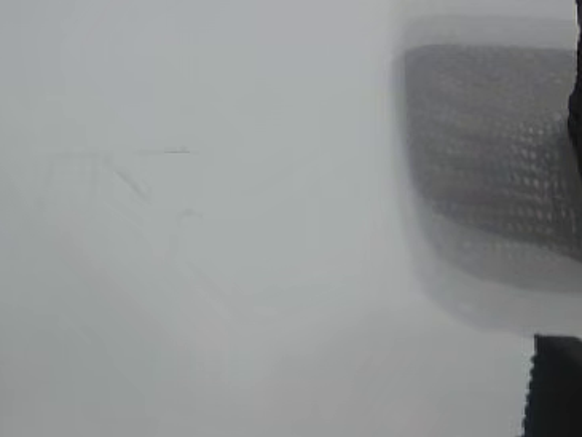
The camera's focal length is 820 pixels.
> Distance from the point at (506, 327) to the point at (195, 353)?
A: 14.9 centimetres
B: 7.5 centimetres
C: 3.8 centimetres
A
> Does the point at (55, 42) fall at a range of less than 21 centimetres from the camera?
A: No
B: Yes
A
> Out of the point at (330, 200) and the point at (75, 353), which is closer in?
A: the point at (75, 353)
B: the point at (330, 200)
A
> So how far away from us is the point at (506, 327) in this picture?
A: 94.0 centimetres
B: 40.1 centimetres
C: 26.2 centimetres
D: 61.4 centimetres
B
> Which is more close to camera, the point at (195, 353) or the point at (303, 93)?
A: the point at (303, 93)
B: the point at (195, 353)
B
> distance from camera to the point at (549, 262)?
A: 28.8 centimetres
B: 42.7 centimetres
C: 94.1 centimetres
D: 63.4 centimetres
B
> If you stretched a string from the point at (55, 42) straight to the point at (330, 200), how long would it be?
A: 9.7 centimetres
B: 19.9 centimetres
B
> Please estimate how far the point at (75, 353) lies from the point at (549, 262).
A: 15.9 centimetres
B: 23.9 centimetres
B
